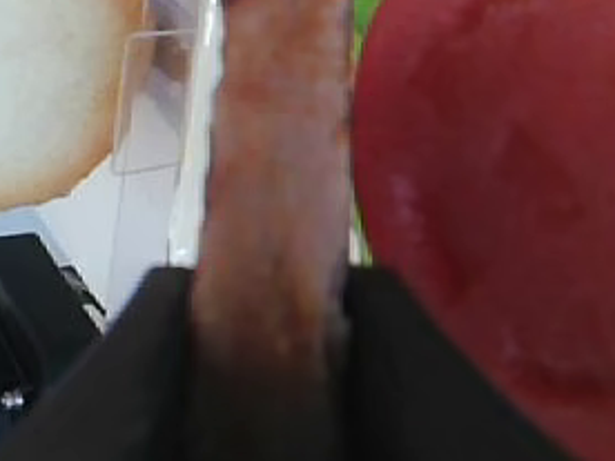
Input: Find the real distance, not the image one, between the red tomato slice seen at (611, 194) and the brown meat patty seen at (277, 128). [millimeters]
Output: Estimated: 64 millimeters.
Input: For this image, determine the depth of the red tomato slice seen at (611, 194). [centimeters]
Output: Estimated at 14.7 centimeters.
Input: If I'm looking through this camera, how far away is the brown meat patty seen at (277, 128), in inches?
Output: That's 3.9 inches.
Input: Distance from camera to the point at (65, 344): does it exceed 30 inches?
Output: no
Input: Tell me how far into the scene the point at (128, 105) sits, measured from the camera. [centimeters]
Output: Around 28.5 centimeters.
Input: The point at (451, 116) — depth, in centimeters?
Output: 17.0 centimeters or so.
